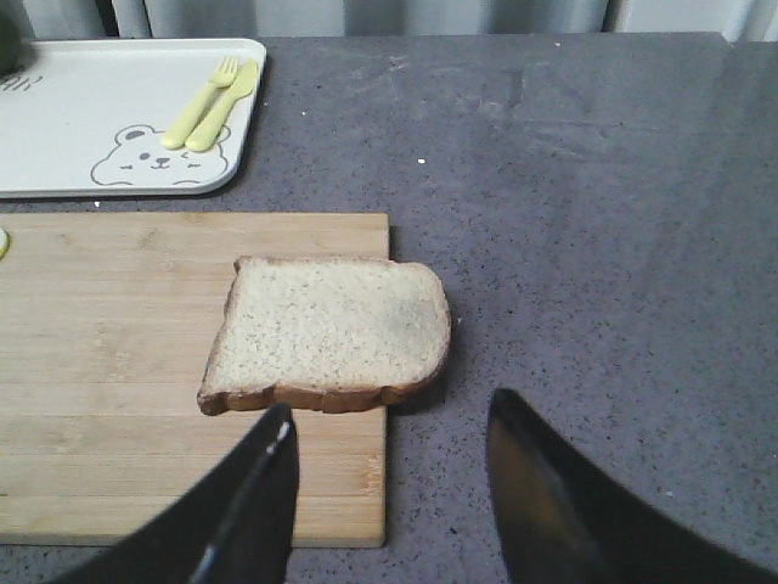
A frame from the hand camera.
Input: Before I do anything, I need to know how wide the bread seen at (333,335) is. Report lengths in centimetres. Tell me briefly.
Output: The bread seen at (333,335) is roughly 13.6 centimetres across.
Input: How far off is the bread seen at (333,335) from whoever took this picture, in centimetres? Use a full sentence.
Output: Along the camera's viewing axis, the bread seen at (333,335) is 35.2 centimetres out.
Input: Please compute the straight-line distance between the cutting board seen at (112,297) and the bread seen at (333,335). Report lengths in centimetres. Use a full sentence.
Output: In the real scene, the cutting board seen at (112,297) and the bread seen at (333,335) are separated by 15.6 centimetres, point to point.
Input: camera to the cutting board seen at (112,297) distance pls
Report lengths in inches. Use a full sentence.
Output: From the viewpoint of this photo, the cutting board seen at (112,297) is 15.6 inches away.
